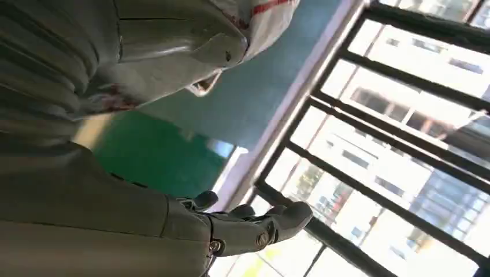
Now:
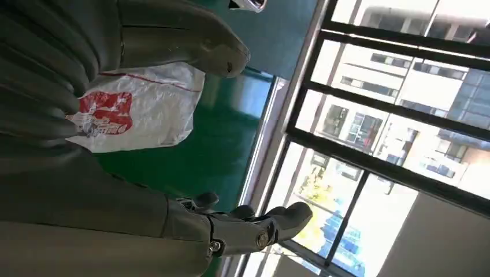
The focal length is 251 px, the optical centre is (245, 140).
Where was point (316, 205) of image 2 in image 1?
[270, 267]
